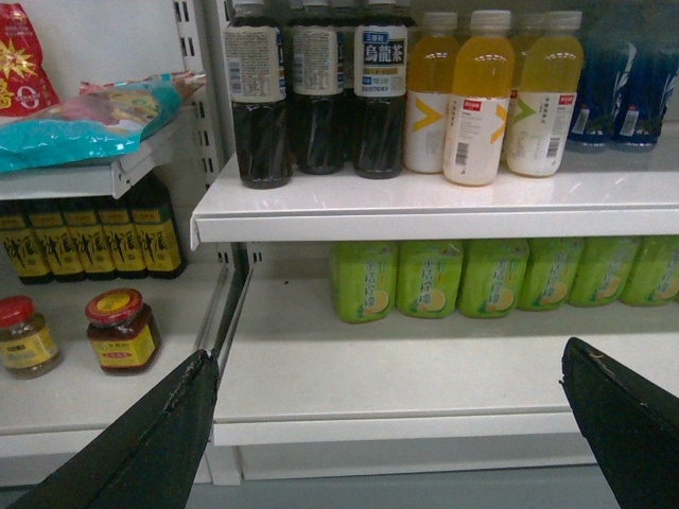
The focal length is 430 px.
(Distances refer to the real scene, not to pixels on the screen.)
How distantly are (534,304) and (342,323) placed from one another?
33.1 centimetres

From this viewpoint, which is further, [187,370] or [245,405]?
[245,405]

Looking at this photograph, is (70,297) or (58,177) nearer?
(58,177)

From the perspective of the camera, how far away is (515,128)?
1.782 ft

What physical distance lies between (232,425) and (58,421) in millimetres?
227

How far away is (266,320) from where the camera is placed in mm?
731

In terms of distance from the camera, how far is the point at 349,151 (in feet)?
1.934

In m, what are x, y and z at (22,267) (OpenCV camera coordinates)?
(-0.606, 0.015, 0.801)

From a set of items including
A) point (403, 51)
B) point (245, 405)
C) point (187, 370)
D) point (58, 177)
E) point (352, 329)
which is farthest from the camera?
point (352, 329)

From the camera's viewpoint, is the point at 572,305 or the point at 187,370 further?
the point at 572,305

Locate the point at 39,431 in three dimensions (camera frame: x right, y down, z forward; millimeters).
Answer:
(-393, 221, 546)

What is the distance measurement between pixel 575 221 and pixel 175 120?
551 millimetres

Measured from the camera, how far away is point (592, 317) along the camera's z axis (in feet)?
2.386

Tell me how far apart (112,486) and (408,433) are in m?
0.553

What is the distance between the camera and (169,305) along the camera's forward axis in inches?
30.11

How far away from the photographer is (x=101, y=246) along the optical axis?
2.614 feet

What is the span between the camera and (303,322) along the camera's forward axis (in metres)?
0.723

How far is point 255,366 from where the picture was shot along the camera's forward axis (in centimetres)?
63.9

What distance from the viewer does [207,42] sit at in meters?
0.717

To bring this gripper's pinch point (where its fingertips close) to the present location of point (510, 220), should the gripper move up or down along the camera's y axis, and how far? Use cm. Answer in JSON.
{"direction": "up", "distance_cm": 6.8}

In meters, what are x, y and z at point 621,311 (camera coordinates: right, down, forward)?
(0.485, 0.090, 0.741)

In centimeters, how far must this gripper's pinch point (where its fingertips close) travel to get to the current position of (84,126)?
43.5

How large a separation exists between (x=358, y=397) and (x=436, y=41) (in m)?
0.466

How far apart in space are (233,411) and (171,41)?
594mm

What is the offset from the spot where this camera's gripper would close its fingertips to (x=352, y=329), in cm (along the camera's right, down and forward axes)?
(0.3, 9.1, 60.5)

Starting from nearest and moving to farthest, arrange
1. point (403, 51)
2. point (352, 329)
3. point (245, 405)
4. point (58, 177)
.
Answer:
1. point (58, 177)
2. point (403, 51)
3. point (245, 405)
4. point (352, 329)

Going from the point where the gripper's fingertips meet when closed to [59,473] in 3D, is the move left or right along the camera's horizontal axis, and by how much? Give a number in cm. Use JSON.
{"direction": "left", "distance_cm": 5.2}
